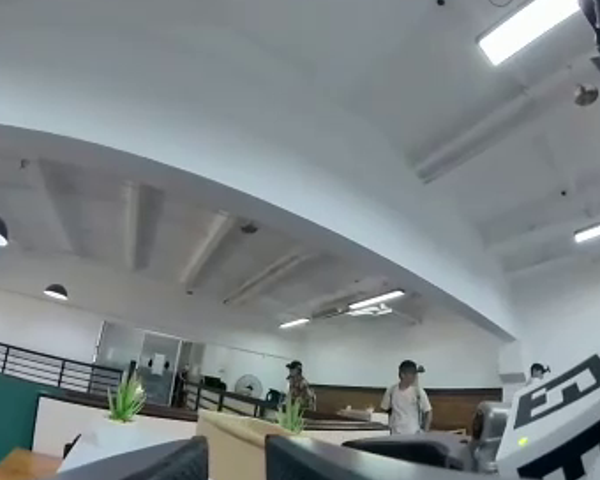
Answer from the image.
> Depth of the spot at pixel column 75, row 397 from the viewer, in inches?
Somewhere near 23.4 in.
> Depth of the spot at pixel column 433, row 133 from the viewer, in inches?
Somewhere near 107.8 in.
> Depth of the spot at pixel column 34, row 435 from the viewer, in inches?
Somewhere near 17.2 in.
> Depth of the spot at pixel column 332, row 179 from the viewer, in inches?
Somewhere near 80.2 in.
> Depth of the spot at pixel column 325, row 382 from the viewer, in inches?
Somewhere near 219.2 in.
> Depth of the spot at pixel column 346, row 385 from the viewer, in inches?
Somewhere near 203.0 in.
